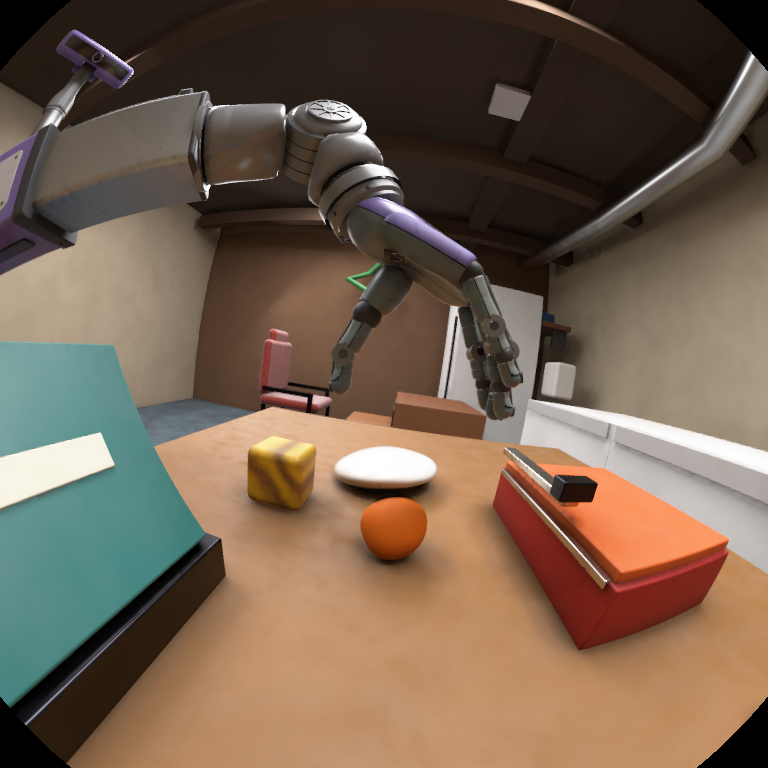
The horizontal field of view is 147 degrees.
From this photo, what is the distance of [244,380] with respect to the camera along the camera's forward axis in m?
3.872

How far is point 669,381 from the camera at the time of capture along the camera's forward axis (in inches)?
54.42

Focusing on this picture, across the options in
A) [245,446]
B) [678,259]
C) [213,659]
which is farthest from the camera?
[678,259]

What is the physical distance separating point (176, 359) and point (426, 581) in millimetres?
4403

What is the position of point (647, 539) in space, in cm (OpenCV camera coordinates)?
(19.2, 11.3, 13.5)

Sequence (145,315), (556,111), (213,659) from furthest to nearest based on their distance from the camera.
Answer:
(145,315), (556,111), (213,659)

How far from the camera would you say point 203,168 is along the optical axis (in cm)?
15.7

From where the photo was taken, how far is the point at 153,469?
0.437ft

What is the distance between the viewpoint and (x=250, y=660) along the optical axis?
96mm

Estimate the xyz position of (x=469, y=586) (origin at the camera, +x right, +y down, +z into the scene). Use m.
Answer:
(0.066, 0.157, 0.188)

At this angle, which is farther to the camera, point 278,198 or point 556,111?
point 278,198

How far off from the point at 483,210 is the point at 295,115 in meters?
2.920

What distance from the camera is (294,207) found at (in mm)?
3149

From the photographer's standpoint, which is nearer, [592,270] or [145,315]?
[592,270]

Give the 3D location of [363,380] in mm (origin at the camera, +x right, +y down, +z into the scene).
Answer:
(-259, -44, 3769)

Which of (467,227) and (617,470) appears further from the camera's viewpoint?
(467,227)

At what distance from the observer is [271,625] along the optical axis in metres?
0.126

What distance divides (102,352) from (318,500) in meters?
0.254

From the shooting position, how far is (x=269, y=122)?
0.487ft

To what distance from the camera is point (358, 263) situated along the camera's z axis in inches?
144.81

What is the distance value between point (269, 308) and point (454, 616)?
4148 millimetres

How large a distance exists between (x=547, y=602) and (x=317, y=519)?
0.721ft

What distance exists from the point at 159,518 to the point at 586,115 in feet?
7.934
